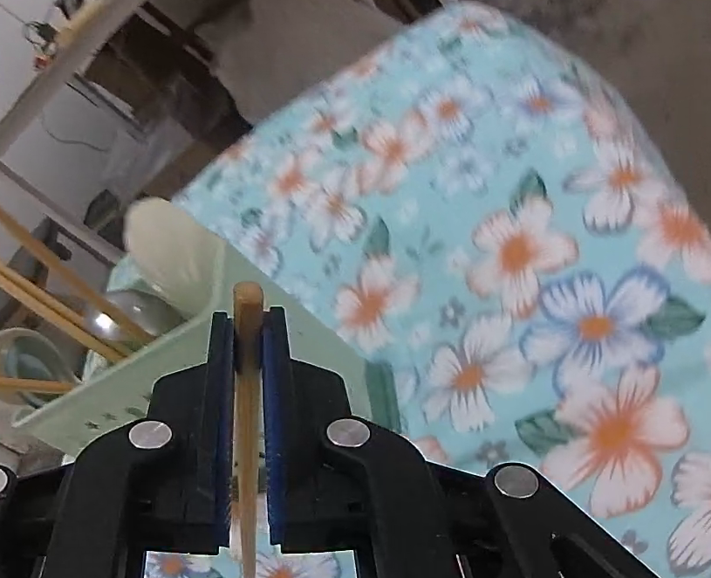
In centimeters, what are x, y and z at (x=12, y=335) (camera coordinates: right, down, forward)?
(-21.6, 3.8, 29.4)

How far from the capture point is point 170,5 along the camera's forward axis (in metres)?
1.806

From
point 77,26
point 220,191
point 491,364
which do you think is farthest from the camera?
point 77,26

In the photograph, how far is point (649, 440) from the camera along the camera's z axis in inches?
7.94

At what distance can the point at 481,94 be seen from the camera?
369 mm

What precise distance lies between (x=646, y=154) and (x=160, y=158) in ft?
3.977

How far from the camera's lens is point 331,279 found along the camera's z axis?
37.7 cm

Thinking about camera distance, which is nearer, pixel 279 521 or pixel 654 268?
pixel 279 521

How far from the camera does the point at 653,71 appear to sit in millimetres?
873

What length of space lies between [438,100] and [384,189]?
0.084m

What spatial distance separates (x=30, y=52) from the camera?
1928 mm

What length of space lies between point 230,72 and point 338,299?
3.596 feet

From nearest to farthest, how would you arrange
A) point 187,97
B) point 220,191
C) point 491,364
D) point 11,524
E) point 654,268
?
point 11,524 < point 654,268 < point 491,364 < point 220,191 < point 187,97

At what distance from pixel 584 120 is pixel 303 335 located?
22.0 centimetres

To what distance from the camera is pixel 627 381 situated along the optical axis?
220mm

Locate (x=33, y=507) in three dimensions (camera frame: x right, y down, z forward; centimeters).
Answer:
(-4.6, 3.6, 6.6)

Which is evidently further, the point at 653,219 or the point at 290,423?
the point at 653,219

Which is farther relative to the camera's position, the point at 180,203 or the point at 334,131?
the point at 180,203

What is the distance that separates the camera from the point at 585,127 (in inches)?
12.07

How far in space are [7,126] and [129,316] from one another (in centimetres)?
104.0

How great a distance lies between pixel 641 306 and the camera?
22.8 cm

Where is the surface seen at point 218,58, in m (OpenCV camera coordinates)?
(-0.344, -0.590, 1.261)

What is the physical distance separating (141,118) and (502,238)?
4.456 ft
